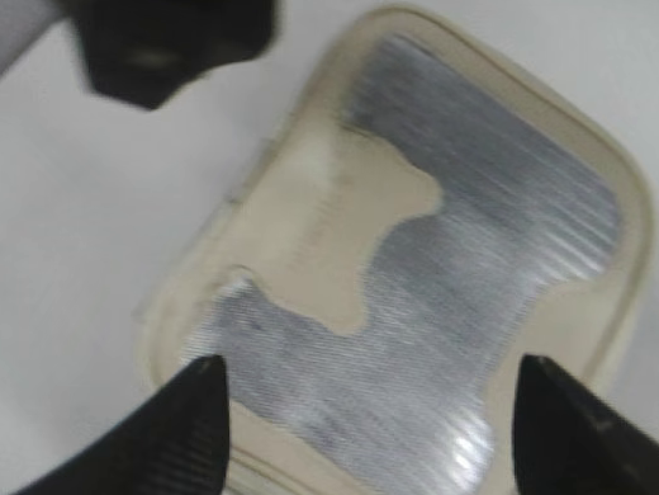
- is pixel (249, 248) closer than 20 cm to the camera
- No
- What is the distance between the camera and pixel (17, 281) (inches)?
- 15.2 in, roughly.
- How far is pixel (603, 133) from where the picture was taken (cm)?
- 35.9 cm from the camera.
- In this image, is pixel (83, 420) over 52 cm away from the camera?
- No
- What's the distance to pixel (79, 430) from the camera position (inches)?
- 14.5 in, roughly.
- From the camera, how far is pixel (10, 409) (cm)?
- Maybe 37.4 cm.
